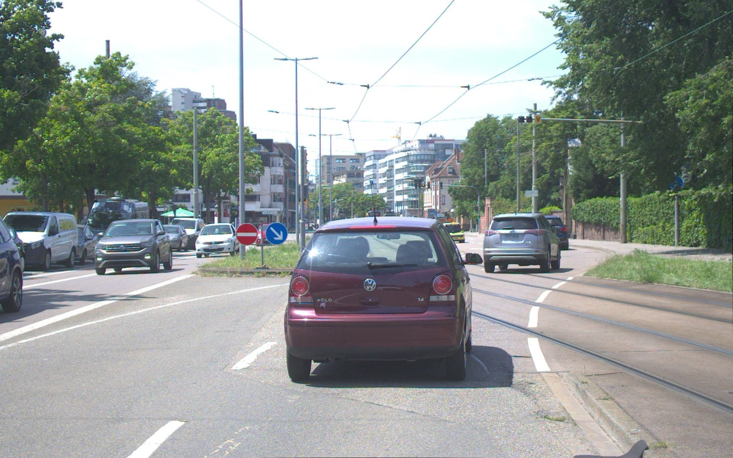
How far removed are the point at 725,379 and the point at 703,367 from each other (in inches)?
40.2

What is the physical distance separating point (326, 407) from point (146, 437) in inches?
74.8

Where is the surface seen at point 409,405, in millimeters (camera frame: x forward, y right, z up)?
(10463, 360, -1441)

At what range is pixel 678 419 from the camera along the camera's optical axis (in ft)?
30.5

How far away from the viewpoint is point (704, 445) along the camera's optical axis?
26.5 ft

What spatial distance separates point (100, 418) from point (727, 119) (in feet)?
125

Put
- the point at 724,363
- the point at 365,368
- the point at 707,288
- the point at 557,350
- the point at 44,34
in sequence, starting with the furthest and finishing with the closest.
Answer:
the point at 44,34 > the point at 707,288 > the point at 557,350 > the point at 724,363 > the point at 365,368

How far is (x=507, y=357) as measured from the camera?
13.7m

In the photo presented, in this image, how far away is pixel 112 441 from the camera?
880 cm

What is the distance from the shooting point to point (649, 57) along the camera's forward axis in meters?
48.3

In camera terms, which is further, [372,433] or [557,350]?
[557,350]

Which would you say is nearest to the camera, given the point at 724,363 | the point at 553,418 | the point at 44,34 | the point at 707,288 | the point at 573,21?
the point at 553,418

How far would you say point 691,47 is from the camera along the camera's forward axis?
45215 millimetres

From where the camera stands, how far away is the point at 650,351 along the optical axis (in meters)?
14.1

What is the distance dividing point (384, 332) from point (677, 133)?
136 feet

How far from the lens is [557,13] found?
52.1 m

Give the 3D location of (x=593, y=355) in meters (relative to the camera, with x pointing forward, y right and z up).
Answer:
(13.80, 2.42, -1.37)

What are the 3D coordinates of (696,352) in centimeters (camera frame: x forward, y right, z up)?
(1399, 355, -136)

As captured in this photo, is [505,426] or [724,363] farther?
[724,363]

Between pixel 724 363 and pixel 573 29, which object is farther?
pixel 573 29

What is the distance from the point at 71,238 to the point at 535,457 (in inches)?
1447

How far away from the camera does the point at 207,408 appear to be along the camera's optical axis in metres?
10.2

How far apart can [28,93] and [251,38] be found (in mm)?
9326
